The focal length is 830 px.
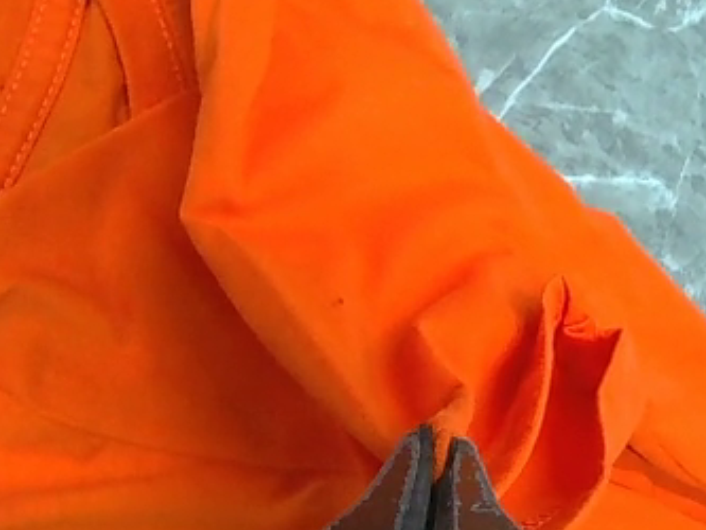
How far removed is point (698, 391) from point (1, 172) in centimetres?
26.0

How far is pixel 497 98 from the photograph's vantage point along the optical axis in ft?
1.042

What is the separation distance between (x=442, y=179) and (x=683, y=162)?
0.552 feet

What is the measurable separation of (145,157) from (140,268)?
0.030 m

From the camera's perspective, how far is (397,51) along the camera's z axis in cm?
25.8

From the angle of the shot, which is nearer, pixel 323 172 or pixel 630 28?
pixel 323 172

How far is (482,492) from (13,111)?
0.175m

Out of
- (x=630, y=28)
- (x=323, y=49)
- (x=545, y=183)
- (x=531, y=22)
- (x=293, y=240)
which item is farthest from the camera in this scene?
(x=630, y=28)

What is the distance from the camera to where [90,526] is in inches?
8.88

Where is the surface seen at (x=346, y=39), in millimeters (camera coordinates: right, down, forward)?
(-1, -65, 253)

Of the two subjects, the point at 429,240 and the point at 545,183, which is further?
the point at 545,183

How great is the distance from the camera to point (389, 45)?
25.7 cm

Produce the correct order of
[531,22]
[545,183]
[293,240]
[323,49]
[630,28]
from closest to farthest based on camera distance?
1. [293,240]
2. [323,49]
3. [545,183]
4. [531,22]
5. [630,28]

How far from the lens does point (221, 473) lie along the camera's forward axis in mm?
244

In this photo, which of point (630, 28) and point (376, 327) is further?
point (630, 28)

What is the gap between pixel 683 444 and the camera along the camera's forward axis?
12.24 inches

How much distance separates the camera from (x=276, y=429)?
0.819 ft

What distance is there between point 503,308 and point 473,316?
1.2cm

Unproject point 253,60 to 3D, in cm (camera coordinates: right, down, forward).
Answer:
(-2.6, -5.5, 23.8)

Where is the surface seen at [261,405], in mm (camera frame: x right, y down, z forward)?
(-26, 42, 248)

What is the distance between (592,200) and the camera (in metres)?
0.340

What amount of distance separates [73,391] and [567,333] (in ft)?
0.472

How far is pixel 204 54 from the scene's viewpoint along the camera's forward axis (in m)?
0.232
